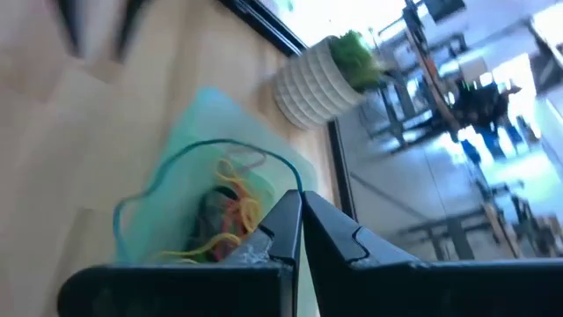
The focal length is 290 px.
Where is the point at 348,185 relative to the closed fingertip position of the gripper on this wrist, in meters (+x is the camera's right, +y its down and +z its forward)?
(0.122, 0.036, 0.445)

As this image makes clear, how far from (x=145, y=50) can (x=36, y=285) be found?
10.10 inches

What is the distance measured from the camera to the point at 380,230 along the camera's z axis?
8.319 ft

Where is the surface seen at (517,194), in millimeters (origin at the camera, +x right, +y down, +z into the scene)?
(2725, 427, 3252)

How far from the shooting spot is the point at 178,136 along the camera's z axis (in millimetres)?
322

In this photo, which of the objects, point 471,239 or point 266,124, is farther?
point 471,239

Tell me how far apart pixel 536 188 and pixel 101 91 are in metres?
4.212

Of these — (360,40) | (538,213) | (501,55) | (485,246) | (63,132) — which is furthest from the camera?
(501,55)

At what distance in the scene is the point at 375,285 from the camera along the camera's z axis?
50 millimetres

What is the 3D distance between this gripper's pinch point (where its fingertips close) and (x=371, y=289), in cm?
5.9

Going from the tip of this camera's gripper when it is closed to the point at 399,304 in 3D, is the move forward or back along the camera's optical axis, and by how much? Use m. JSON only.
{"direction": "back", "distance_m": 0.067}

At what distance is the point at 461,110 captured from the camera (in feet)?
9.424

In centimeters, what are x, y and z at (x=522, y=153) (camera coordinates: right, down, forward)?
(280.2, -3.7, 328.3)

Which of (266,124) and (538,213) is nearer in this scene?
(266,124)

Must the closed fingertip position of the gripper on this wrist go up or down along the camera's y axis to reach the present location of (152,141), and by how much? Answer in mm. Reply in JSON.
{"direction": "up", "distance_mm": 35}

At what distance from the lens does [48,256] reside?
19.9cm

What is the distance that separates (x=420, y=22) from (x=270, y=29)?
3.816m

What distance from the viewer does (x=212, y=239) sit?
0.265 metres

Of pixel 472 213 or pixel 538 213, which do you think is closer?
pixel 472 213

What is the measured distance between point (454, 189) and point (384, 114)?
132.0cm

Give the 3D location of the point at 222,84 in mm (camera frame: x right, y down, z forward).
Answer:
(-84, -106, 417)

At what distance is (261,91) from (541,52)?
169.70 inches

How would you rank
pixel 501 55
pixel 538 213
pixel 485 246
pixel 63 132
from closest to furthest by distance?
pixel 63 132, pixel 485 246, pixel 538 213, pixel 501 55

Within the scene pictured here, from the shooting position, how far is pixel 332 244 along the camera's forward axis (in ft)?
0.231

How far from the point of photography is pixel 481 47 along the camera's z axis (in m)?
3.638

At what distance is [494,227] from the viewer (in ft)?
7.907

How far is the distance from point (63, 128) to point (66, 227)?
8.4 cm
